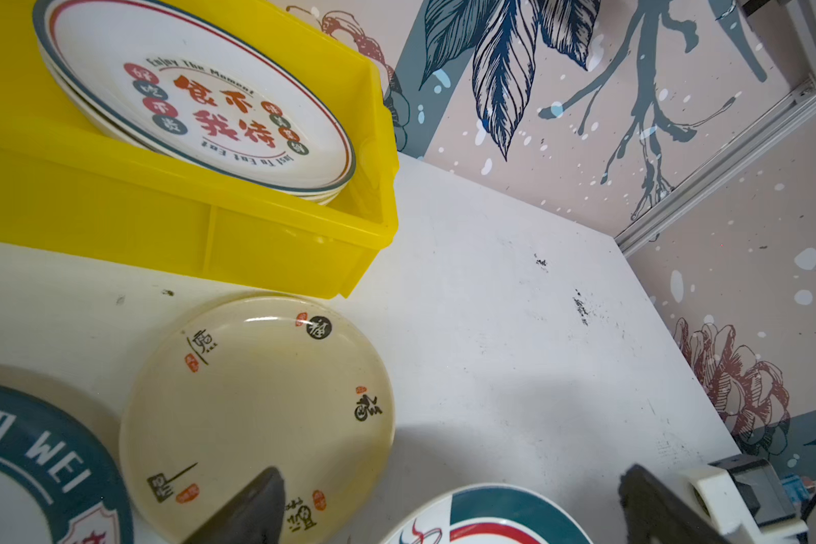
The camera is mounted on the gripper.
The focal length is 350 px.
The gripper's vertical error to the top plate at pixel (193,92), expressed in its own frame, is 9 cm up.
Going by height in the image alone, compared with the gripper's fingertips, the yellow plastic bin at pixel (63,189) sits higher.
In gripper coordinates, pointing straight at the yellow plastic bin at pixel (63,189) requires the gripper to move up.
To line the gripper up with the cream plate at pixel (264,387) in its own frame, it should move 12 cm left and 7 cm down.
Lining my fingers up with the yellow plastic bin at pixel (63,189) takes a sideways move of 19 cm left.
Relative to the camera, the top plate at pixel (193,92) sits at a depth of 27 cm.
